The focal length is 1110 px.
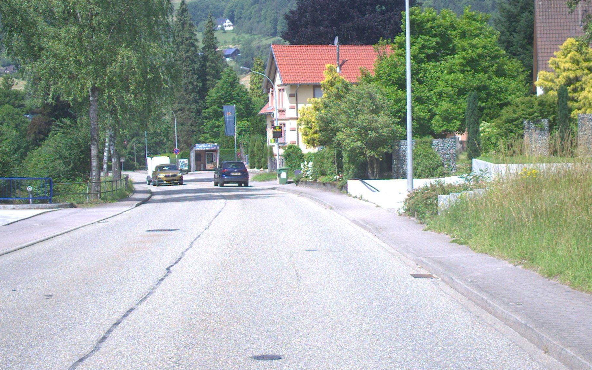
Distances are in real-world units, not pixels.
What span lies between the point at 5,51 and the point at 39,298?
31.4 m

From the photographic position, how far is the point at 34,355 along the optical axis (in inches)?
355

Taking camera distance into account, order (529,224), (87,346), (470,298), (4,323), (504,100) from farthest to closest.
1. (504,100)
2. (529,224)
3. (470,298)
4. (4,323)
5. (87,346)

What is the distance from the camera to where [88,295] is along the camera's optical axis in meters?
13.1

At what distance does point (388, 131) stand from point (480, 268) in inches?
1242

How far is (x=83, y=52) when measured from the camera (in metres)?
42.3

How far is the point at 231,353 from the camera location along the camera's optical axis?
8.92 m

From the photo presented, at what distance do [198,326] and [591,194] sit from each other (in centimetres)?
811

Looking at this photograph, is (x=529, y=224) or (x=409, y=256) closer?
(x=529, y=224)

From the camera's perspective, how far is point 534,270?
46.2 ft

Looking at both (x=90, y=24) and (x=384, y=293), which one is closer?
(x=384, y=293)

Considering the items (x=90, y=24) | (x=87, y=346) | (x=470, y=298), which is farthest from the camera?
(x=90, y=24)

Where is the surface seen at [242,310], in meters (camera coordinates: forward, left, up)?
(11.51, 0.56, -1.30)

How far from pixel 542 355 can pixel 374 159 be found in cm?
3870

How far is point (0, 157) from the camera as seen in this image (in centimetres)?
5387

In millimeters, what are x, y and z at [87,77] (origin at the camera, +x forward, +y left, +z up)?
(42817, 8058, 4126)

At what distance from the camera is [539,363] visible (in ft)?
28.1

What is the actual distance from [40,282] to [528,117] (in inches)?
1344

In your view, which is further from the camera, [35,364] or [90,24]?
[90,24]

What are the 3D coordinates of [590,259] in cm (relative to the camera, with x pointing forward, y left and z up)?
(1290, -342, -86)

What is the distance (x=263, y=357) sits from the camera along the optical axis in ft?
28.9

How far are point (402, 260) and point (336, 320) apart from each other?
21.9 ft

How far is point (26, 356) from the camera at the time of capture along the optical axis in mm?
8973
